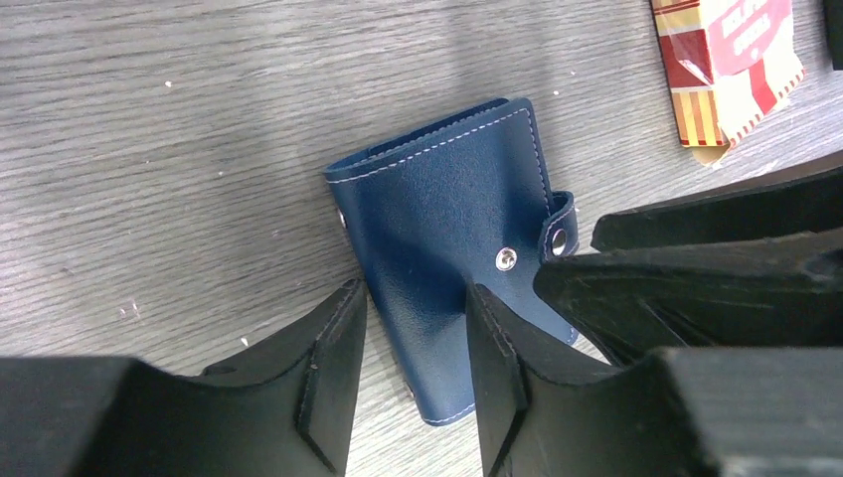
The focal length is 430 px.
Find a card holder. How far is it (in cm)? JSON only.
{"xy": [454, 214], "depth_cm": 14.2}
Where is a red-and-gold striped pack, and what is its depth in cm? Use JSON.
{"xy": [733, 65], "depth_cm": 19.1}
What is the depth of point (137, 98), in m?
0.110
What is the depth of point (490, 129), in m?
0.141
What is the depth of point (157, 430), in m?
0.038
